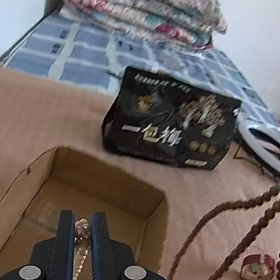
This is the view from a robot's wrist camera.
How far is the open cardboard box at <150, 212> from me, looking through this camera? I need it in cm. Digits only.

36.7

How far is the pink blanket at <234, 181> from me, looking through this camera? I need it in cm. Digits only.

55.0

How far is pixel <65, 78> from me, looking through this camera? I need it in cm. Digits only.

64.0

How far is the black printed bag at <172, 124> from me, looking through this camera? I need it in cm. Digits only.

47.4

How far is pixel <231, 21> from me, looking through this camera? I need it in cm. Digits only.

156.1

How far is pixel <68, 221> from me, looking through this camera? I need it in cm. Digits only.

10.4

